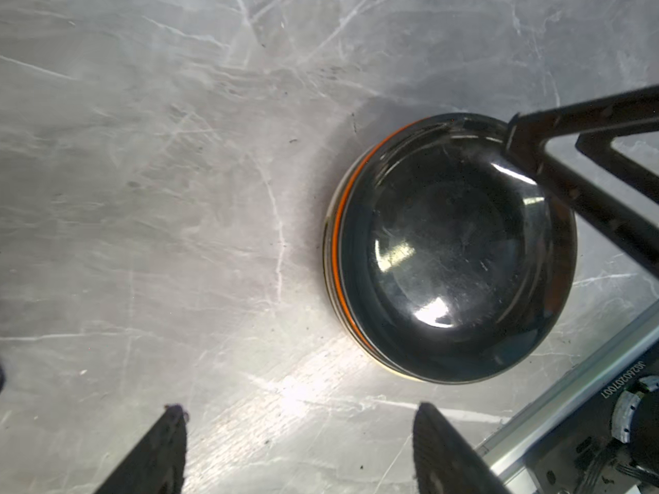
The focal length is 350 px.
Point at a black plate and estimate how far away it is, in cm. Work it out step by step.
Location: (449, 241)
Edge pixels: (369, 151), (524, 356)
Apparent size = sqrt((524 - 369)^2 + (356 - 151)^2) = 257 px
True size ≈ 15.3 cm
Distance from the camera = focal length * true size / apparent size = 350 * 15.3 / 257 = 20.8 cm
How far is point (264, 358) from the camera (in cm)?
23.2
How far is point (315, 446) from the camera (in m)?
0.24
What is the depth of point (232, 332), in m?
0.23
